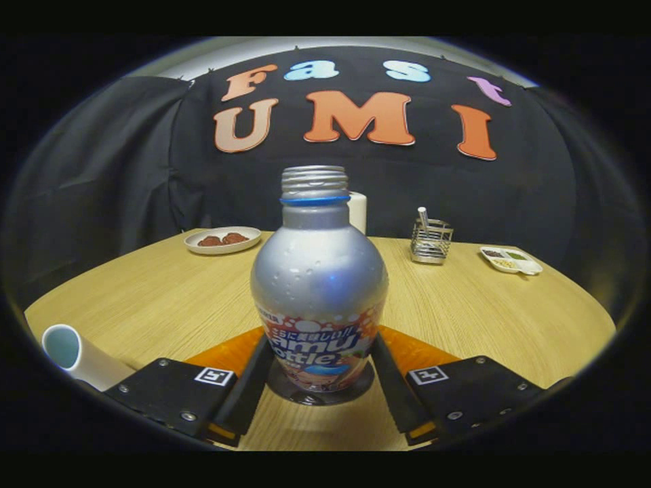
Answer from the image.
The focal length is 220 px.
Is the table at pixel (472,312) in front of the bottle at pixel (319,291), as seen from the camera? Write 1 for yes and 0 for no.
0
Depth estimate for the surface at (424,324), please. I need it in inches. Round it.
11 in
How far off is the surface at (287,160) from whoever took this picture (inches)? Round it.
26 in
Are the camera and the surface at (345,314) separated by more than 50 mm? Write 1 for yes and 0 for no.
1
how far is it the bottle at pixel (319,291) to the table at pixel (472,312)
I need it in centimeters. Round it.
32 cm
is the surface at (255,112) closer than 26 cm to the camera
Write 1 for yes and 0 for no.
0
